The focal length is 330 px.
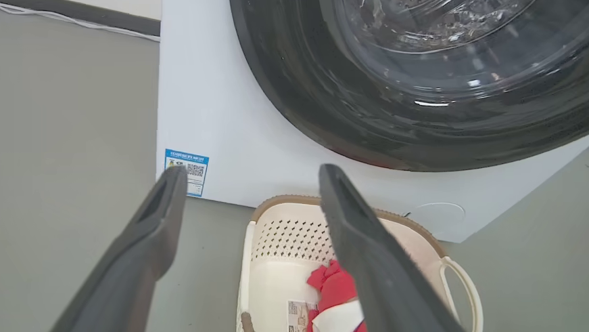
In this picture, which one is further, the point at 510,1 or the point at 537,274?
the point at 537,274

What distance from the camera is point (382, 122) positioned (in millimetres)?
409

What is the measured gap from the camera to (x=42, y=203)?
20.05 inches

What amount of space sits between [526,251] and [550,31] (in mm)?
555

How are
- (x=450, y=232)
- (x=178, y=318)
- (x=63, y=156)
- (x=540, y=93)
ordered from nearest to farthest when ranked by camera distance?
(x=540, y=93) < (x=178, y=318) < (x=63, y=156) < (x=450, y=232)

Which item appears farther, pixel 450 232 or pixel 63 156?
pixel 450 232

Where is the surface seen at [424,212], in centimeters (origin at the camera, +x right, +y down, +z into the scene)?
(22.5, 7.9, 61.3)

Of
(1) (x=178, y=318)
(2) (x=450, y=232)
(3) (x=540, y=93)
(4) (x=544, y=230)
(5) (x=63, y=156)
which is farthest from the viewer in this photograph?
(4) (x=544, y=230)

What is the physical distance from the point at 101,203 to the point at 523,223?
0.90m

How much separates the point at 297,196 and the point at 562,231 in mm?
725

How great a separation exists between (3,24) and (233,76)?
835 mm

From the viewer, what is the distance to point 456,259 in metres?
0.69

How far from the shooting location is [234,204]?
2.014 ft

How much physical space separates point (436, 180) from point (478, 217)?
0.508 ft

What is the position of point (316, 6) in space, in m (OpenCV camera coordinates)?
(0.022, -0.158, 0.313)

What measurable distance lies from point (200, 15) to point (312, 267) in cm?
43.2

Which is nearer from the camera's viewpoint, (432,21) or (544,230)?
(432,21)

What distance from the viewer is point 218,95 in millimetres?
401

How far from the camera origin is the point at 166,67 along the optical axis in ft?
1.20

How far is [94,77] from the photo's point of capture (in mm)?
717

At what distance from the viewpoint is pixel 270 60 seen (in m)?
0.34

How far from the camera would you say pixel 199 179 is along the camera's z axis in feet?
1.75

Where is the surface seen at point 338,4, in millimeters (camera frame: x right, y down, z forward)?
(46, -165, 325)
